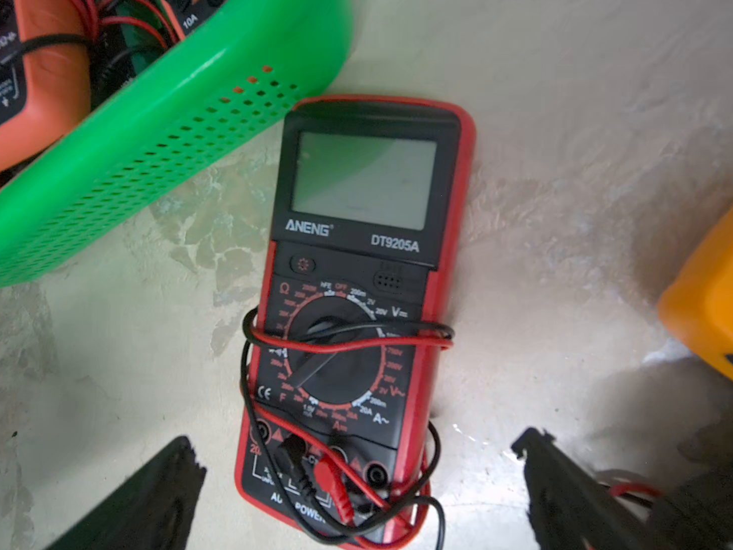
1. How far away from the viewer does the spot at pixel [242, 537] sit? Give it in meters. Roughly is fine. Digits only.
0.21
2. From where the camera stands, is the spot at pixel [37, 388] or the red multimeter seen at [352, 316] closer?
red multimeter seen at [352, 316]
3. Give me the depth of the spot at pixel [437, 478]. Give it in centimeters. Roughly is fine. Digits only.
18
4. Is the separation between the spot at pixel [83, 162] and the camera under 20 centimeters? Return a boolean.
true
